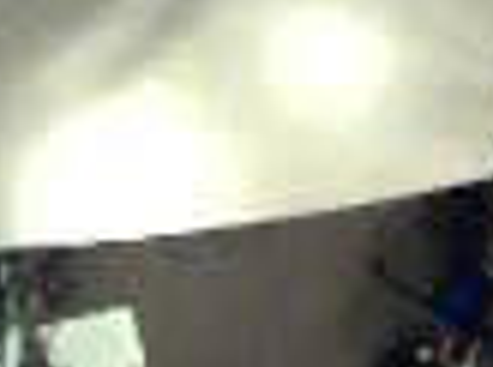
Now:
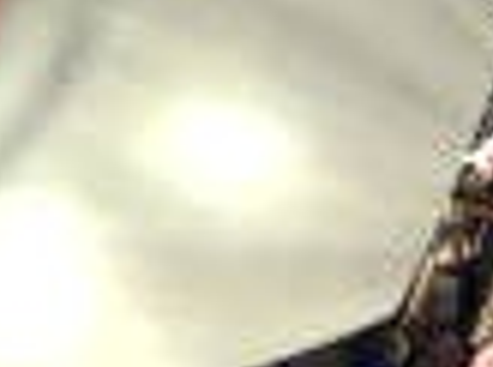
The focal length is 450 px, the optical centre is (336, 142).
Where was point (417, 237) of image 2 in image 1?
out of view
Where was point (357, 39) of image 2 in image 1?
out of view
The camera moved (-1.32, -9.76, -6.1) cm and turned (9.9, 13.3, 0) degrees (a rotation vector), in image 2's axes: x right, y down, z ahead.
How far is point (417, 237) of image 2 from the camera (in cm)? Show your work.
Same point in image 1: out of view, so can't triangulate
Depth by eye ≈ 55.7 cm
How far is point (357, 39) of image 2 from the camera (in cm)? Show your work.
Same point in image 1: out of view, so can't triangulate
Depth by eye ≈ 39.5 cm
